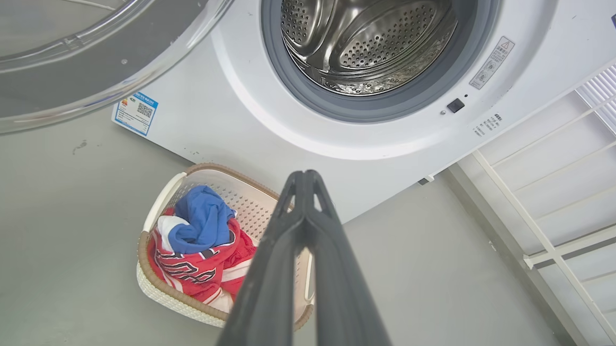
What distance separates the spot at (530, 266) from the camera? 161.6 cm
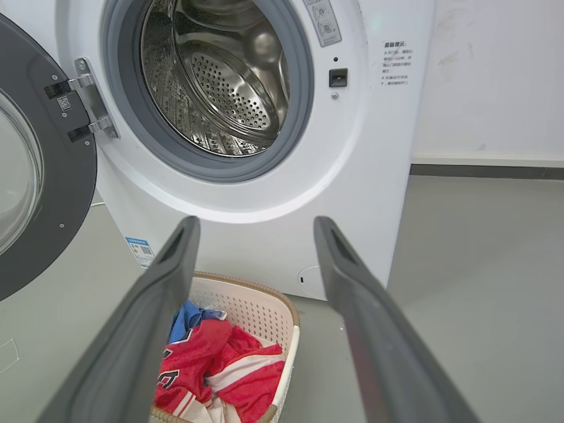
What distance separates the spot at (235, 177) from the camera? 51.2 cm
